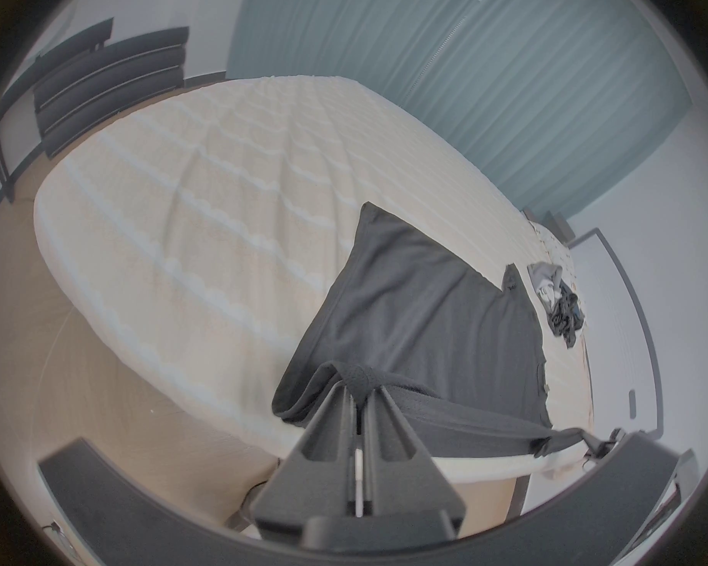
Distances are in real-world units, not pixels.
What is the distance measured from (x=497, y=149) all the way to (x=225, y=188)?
175.4 centimetres

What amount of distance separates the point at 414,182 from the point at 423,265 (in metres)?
0.26

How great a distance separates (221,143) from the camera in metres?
0.23

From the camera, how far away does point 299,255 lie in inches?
8.65

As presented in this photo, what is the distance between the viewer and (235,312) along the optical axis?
162 millimetres

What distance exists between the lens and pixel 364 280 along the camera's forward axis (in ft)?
0.76

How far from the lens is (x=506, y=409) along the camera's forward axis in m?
0.26

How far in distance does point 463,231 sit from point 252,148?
1.569 feet

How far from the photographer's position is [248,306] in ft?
0.56

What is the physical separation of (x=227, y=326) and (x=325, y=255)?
5.10 inches

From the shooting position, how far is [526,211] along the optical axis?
1349 mm

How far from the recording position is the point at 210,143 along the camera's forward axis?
0.22 meters

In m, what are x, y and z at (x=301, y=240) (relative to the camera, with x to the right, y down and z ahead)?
(-0.062, -0.050, 0.229)

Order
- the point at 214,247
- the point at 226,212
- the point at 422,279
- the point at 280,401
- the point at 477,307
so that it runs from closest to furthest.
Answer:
the point at 280,401
the point at 214,247
the point at 226,212
the point at 422,279
the point at 477,307

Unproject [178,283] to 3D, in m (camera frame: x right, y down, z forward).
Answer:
(-0.160, 0.001, 0.146)

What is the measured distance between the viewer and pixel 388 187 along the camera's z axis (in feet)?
1.20

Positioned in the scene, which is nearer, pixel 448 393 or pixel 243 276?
pixel 243 276

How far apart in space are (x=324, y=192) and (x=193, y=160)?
19.7cm

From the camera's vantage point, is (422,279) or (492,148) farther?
(492,148)

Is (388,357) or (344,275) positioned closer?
(388,357)

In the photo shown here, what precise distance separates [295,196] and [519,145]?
174.2 cm

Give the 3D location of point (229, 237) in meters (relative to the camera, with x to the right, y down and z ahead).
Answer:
(-0.131, -0.048, 0.188)

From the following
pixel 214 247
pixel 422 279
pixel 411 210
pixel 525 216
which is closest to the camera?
pixel 214 247
